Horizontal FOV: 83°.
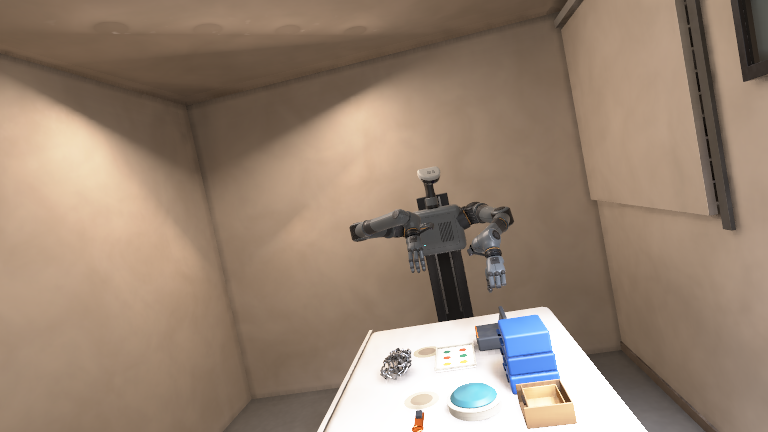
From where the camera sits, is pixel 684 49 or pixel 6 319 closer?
pixel 684 49

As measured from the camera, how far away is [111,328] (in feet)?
7.264

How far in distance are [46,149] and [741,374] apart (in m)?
3.103

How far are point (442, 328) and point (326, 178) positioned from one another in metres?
1.586

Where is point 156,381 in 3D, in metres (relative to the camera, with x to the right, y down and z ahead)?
(-1.277, 0.929, 2.448)

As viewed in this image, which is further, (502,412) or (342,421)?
(342,421)

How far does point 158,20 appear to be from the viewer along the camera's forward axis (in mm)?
1904

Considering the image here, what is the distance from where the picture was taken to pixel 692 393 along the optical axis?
208.5 cm

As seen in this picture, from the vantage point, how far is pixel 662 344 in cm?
231.8

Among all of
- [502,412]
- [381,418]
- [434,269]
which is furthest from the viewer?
[434,269]

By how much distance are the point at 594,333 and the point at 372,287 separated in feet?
5.128

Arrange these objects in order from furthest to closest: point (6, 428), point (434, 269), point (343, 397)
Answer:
1. point (434, 269)
2. point (6, 428)
3. point (343, 397)

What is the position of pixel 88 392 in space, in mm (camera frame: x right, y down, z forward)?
(-1367, 817, 2018)

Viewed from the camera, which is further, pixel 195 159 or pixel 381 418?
pixel 195 159

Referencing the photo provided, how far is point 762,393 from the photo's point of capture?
5.097 ft

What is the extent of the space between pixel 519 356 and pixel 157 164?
8.300ft

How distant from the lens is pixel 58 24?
1.772 meters

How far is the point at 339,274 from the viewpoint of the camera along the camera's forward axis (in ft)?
10.525

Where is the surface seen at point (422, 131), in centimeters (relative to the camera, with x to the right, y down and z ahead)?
(26.8, -58.9, 303.8)

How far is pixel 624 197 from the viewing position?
7.680 ft

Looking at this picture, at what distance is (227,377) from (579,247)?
103.52 inches

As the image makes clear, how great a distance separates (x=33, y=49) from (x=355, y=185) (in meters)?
1.881

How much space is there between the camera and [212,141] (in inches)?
128.47
